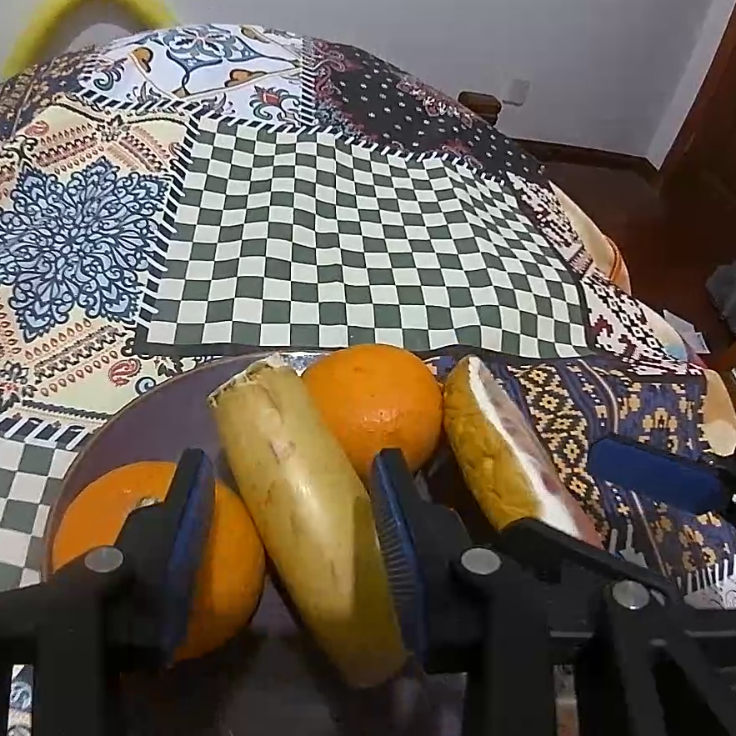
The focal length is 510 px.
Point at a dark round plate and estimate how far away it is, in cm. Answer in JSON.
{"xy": [259, 720], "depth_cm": 12.9}
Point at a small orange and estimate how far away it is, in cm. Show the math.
Position in the image: (375, 396)
Edges: (350, 347), (418, 468)
Apparent span = √((418 - 350)² + (468 - 347)²) = 139 px
Real span ≈ 5.4 cm
Depth = focal length · real span / apparent span = 510 · 5.4 / 139 = 19.8 cm
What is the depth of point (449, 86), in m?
1.378
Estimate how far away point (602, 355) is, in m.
0.276
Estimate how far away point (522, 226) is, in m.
0.353
